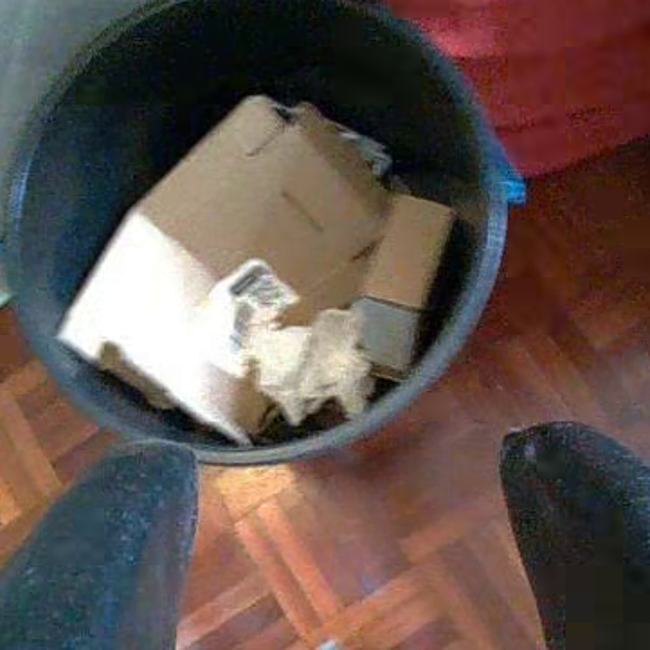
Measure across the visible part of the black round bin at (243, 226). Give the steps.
Actual span ≈ 31.8 cm
Edge pixels: (8, 226), (505, 226)
Span in the image = 505 - 8 = 497 px
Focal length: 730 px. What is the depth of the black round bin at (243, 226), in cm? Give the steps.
Distance = focal length * actual span / span in the image = 730 * 31.8 / 497 = 46.7 cm
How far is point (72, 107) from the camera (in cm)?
47.8
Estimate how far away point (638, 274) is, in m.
0.671
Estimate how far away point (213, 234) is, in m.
0.514
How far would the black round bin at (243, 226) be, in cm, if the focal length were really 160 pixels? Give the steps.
Distance = focal length * actual span / span in the image = 160 * 31.8 / 497 = 10.2 cm
